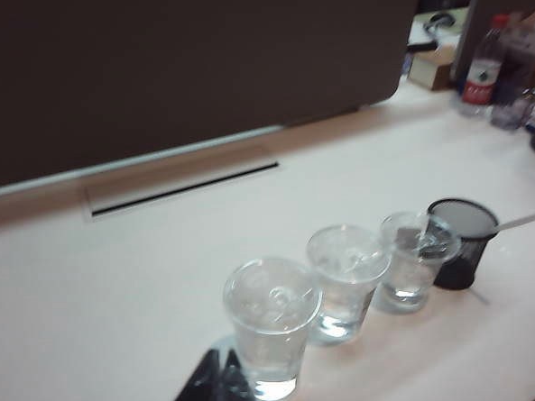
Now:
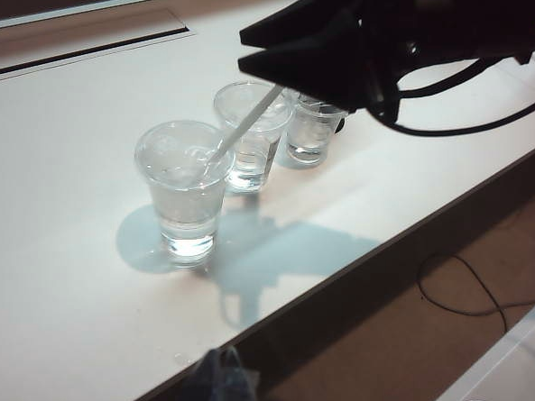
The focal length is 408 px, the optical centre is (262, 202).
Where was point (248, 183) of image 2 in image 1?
[340, 331]
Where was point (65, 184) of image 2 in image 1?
[156, 323]
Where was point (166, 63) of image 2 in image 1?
[257, 197]
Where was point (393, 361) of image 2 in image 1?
out of view
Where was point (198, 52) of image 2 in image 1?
[288, 186]
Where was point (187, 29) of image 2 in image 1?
[276, 164]
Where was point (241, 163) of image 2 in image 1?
[331, 310]
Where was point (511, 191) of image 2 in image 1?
out of view
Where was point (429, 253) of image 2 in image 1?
out of view
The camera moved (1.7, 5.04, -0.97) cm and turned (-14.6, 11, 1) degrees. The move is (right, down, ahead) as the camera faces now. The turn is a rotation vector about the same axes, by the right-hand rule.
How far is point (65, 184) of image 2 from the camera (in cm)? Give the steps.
Match in image 1: (156, 323)
Lens distortion: small
Corrected for the turn = (156, 323) rotated by (14.6, -11, -1) degrees = (75, 222)
Parallax in y = 222 - 184 = 38 px
Pixels from centre = 222 - 202 = 20 px
Depth = (focal length · move down - pixels from centre · move ahead) / parallax = (408 · 5.04 - 20 · (-0.97)) / 38 = (2056.32 - (-19.4)) / 38 = 2075.72 / 38 = 54.6 cm
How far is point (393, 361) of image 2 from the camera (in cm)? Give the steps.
Match in image 1: out of view, so can't triangulate
Depth ≈ 113.5 cm
